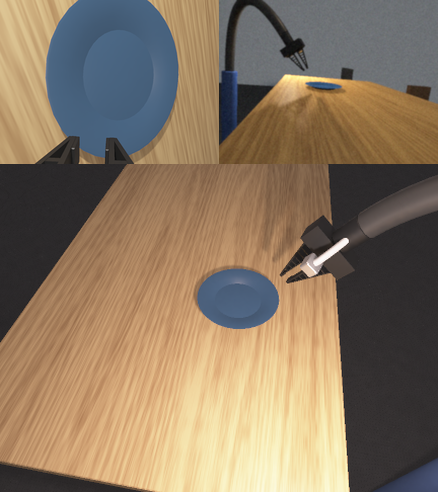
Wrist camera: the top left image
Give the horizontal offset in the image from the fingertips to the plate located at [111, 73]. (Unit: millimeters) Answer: right 12
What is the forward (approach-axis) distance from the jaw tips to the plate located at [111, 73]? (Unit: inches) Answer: 4.9
